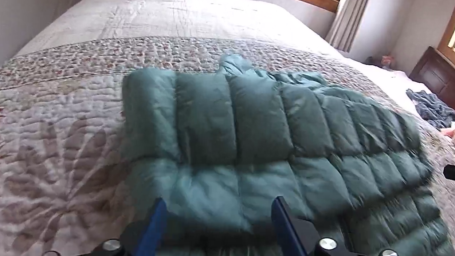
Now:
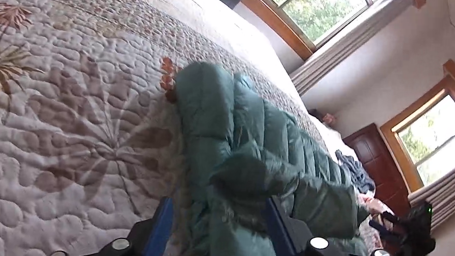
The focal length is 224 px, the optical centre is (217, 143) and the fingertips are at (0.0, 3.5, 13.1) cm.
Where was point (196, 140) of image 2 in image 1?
[132, 167]
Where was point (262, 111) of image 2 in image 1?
[225, 95]
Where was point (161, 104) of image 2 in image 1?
[121, 135]
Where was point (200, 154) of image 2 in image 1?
[135, 182]
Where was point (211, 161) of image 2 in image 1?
[148, 187]
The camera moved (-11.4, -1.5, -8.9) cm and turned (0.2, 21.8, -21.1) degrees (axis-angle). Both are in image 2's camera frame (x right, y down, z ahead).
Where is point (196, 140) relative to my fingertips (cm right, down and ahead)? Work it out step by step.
In image 1: (132, 167)
Lens distortion: small
With the camera's turn undone = (132, 167) rotated by (-0.2, -21.8, 21.1) degrees = (9, 115)
Shift in x = 9 - 196 = -187 px
Pixels from centre = 9 - 217 = -208 px
Depth = (focal length × move right - pixels from centre × move ahead) / shift = (224 × (-11.4) - (-208) × (-8.9)) / (-187) = (-2553.6 - 1851.2) / (-187) = -4404.8 / (-187) = 23.6 cm
Right of the camera = (x - centre x) × depth / focal length = (196 - 217) × 23.6 / 224 = -2.2 cm
Down from the camera = (y - centre y) × depth / focal length = (140 - 143) × 23.6 / 224 = -0.3 cm
From the fingertips = (right, down, depth) - fingertips = (-2.2, -0.3, 23.6) - (0.0, 3.5, 13.1) = (-2.2, -3.8, 10.5) cm
If I closed now, would that point be between the fingertips? no
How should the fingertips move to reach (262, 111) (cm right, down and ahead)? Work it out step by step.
In image 1: (225, 95)
Lens distortion: small
With the camera's turn undone = (225, 95) rotated by (-0.2, -21.8, 21.1) degrees = (157, 84)
Shift in x = 157 - 262 = -105 px
Pixels from centre = 157 - 217 = -60 px
Depth = (focal length × move right - pixels from centre × move ahead) / shift = (224 × (-11.4) - (-60) × (-8.9)) / (-105) = (-2553.6 - 534) / (-105) = -3087.6 / (-105) = 29.4 cm
Right of the camera = (x - centre x) × depth / focal length = (262 - 217) × 29.4 / 224 = 5.9 cm
Down from the camera = (y - centre y) × depth / focal length = (111 - 143) × 29.4 / 224 = -4.2 cm
From the fingertips = (right, down, depth) - fingertips = (5.9, -4.2, 29.4) - (0.0, 3.5, 13.1) = (5.9, -7.7, 16.3) cm
If I closed now, would that point be between the fingertips? no
